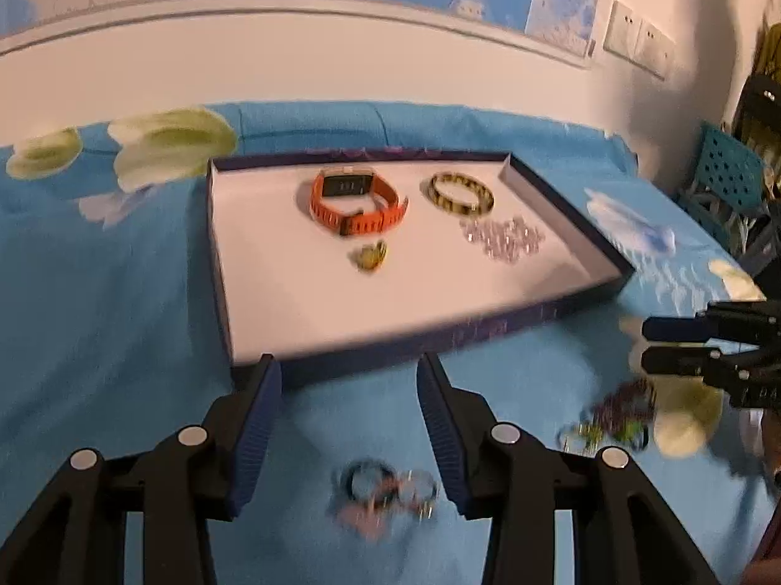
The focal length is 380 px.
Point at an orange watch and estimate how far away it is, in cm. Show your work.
Position in the image: (331, 183)
Endpoints: (310, 203), (408, 204)
Size in pixels = √((408 - 310)² + (204 - 203)²) = 98 px
Actual size ≈ 7.2 cm
Distance from the camera = focal length × actual size / size in pixels = 380 × 7.2 / 98 = 27.9 cm
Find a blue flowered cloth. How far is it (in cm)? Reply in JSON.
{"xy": [52, 329], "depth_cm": 17.0}
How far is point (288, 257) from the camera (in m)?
0.24
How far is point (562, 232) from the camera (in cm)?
31.1
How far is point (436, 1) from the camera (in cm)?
32.2
